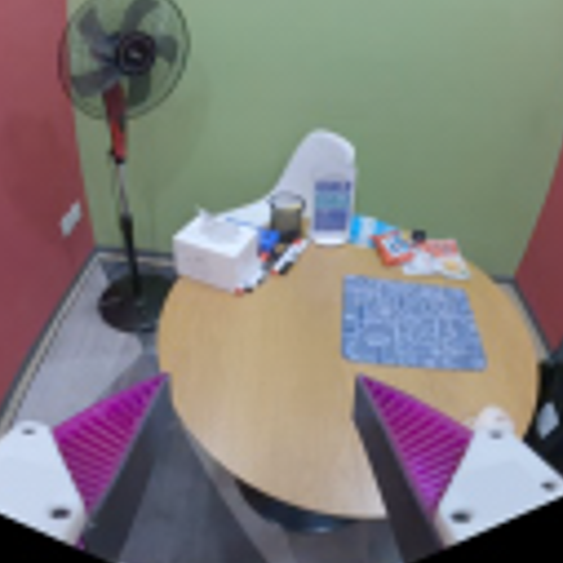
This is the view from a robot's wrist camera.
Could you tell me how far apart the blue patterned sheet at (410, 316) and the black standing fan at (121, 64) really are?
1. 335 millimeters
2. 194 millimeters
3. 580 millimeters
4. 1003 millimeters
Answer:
4
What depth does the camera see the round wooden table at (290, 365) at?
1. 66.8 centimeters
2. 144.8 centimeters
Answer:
1
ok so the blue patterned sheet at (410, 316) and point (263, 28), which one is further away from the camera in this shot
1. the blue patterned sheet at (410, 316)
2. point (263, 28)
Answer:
2
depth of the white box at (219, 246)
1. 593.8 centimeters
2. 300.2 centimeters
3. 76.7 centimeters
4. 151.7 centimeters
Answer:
3
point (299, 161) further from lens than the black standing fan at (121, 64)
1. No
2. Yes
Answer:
2
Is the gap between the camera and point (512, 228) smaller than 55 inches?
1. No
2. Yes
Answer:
1
